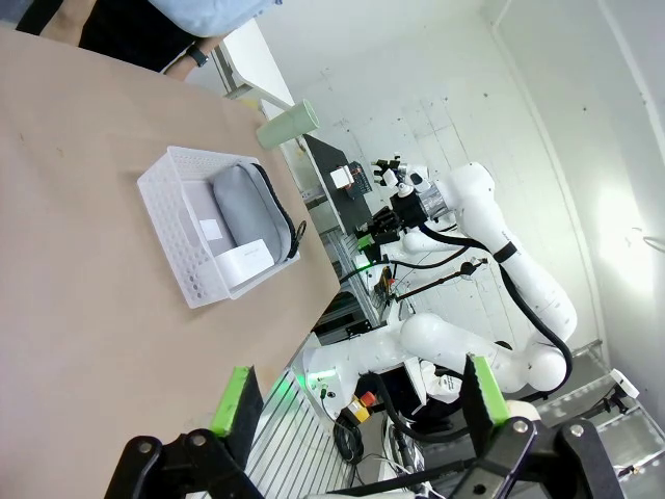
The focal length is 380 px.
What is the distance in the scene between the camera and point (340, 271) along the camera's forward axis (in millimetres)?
2275

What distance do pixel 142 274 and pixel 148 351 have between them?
0.315 feet

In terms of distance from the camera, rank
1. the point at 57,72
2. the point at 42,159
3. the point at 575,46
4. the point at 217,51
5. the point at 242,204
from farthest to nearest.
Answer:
1. the point at 575,46
2. the point at 217,51
3. the point at 242,204
4. the point at 57,72
5. the point at 42,159

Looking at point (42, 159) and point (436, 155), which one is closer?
point (42, 159)

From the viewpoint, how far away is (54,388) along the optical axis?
0.25 m

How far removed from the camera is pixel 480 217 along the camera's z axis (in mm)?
766

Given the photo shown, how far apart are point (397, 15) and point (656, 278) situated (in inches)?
117.30

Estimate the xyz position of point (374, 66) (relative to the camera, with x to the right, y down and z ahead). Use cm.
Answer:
(39.4, -176.4, 320.6)

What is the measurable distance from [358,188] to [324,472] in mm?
1963

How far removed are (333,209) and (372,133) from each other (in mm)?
1632

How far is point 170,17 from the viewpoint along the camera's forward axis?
0.54 meters

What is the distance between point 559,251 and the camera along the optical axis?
310.6 centimetres

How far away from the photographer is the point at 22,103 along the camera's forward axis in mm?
293

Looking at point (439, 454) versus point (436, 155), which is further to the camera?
point (436, 155)

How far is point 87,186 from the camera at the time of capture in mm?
373

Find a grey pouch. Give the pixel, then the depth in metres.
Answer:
[247,206], 0.639 metres

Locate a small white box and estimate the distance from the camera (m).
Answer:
(250,261), 0.536 m

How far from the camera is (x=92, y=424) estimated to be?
0.893 ft

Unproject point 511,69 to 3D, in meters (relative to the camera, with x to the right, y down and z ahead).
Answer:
(1.665, -1.726, 2.930)

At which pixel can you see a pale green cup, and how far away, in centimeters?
(289,125), 96.3 centimeters
